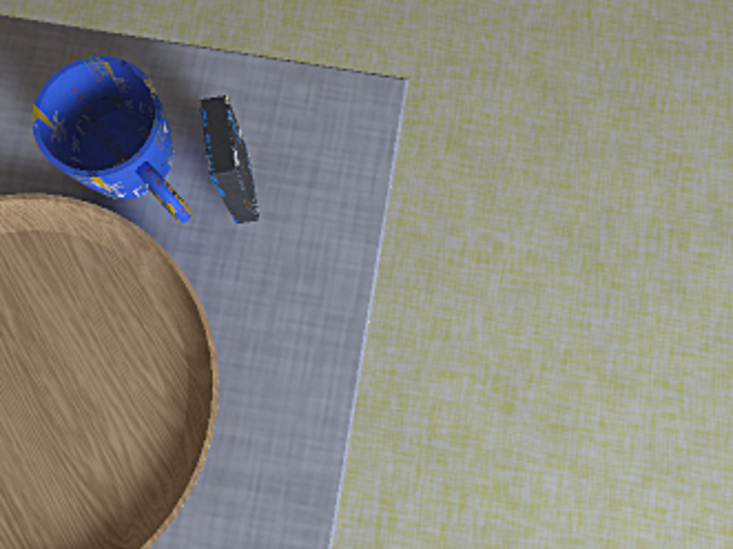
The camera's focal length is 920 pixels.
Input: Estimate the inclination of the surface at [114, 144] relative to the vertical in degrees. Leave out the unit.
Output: 90
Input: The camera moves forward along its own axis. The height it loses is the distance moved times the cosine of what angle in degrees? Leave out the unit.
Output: 10
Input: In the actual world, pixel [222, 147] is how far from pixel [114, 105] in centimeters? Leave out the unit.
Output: 14.3
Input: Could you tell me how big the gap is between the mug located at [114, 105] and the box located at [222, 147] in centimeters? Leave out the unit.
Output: 2.2
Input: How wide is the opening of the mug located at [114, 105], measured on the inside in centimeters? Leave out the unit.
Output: 6.8
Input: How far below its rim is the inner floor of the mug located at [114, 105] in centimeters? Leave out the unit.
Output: 6.7
